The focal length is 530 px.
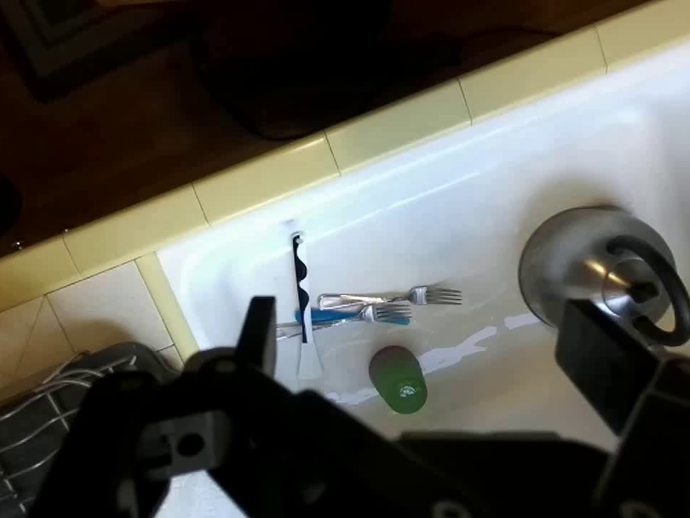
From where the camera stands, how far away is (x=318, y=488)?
3.26 inches

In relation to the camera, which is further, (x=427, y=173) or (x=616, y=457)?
(x=427, y=173)

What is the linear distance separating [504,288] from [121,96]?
836mm

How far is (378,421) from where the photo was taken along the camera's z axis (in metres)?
0.335

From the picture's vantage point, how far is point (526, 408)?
33.7 cm

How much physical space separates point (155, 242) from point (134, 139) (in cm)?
75.7

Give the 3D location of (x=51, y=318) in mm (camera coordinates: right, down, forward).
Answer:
(-164, 33, 285)

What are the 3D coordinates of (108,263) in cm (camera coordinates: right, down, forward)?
(-12.5, 0.3, 27.2)

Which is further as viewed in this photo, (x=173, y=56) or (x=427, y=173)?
(x=173, y=56)

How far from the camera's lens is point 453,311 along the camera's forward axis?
32.6cm

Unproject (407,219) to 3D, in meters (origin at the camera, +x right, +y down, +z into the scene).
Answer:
(0.036, -0.023, 0.306)

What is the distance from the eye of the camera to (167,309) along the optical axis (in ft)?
0.945

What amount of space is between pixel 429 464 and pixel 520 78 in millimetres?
219

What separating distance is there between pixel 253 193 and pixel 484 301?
156 mm

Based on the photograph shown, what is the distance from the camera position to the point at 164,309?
28.8 centimetres

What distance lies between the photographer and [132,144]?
3.081 ft

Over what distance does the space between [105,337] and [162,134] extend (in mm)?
729

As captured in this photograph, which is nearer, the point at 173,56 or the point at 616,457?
the point at 616,457

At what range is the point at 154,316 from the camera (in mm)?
289

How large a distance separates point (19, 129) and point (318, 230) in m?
0.870

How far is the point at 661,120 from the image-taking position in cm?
29.2

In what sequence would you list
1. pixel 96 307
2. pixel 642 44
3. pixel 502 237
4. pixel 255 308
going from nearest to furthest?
pixel 255 308 < pixel 642 44 < pixel 96 307 < pixel 502 237

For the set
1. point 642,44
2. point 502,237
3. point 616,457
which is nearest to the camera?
point 616,457
